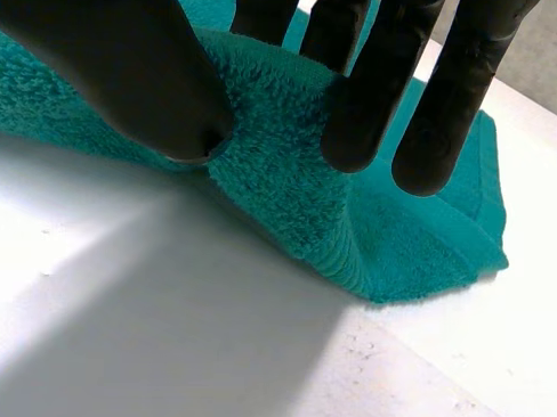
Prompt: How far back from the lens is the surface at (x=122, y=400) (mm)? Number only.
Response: 133

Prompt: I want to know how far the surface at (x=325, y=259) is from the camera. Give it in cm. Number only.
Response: 18.4

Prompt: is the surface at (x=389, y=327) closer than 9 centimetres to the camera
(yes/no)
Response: no

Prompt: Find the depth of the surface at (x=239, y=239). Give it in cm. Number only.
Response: 19.1

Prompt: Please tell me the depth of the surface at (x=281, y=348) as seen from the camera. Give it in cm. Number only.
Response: 16.5

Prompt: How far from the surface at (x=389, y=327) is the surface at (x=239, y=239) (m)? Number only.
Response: 0.074

